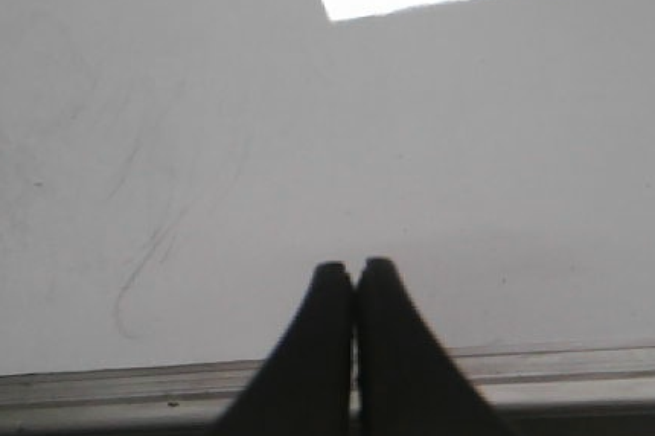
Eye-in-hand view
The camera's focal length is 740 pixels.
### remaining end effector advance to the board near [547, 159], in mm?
126 mm in the pointing direction.

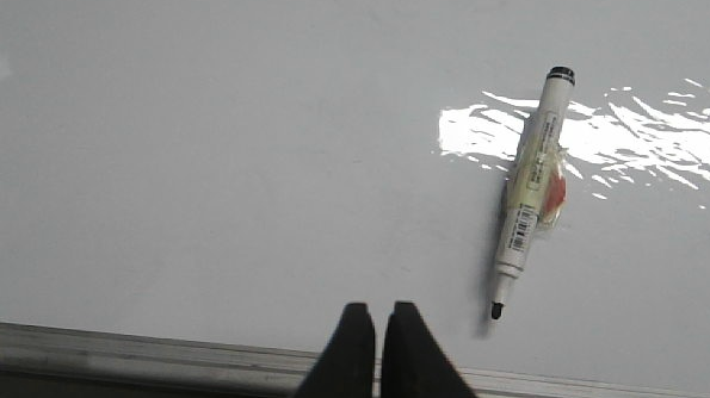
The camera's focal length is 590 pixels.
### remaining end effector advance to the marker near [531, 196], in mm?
177 mm in the pointing direction.

